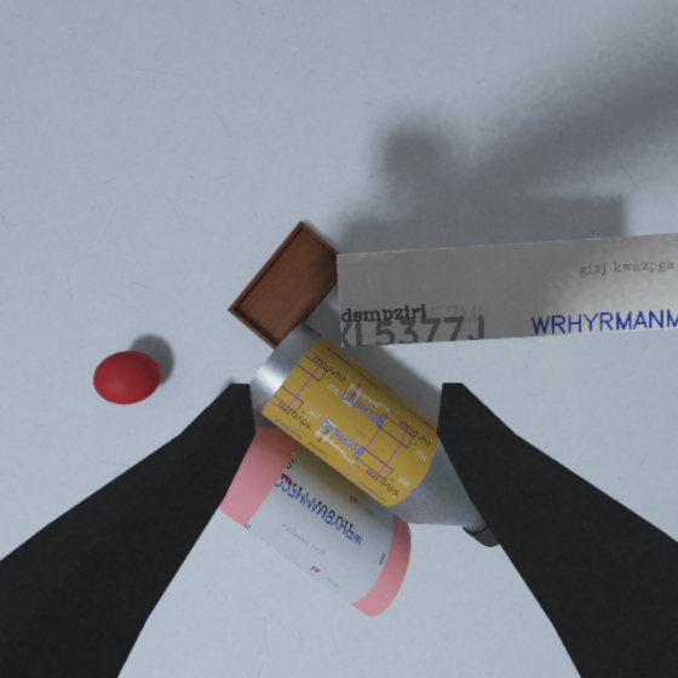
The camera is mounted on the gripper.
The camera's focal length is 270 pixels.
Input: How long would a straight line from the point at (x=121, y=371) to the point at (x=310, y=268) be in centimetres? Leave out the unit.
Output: 15.0
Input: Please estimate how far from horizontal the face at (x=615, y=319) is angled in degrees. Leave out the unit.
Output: 0
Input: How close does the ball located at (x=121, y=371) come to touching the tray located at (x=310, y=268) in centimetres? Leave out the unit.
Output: 6.7
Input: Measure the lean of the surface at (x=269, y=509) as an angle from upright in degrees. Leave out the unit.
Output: 83
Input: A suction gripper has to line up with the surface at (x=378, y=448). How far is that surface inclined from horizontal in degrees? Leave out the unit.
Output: 6
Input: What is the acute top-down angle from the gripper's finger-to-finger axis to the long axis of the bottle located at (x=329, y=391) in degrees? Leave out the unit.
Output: 38
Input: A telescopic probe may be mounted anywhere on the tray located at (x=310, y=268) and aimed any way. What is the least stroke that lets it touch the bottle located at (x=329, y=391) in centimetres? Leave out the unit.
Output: 0.4
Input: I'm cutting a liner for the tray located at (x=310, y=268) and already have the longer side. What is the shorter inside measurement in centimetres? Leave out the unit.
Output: 4.4
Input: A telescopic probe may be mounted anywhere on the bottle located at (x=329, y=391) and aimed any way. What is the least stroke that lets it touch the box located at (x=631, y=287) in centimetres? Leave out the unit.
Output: 0.7
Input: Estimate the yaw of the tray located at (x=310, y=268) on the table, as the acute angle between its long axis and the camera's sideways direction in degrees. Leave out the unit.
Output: 50
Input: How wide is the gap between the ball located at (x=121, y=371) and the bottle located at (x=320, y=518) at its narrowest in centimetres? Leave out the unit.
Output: 4.4
